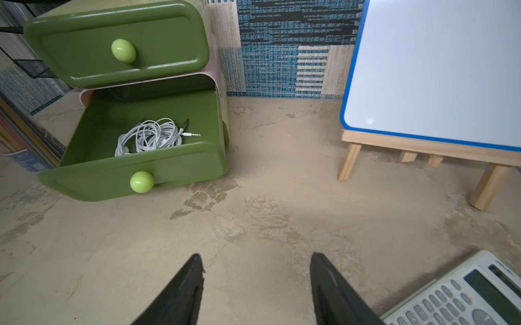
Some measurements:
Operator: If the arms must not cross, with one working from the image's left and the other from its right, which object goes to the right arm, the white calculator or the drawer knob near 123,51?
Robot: the white calculator
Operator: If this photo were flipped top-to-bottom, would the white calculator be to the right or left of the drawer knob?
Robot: right
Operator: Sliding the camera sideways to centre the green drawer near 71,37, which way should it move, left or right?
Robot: left
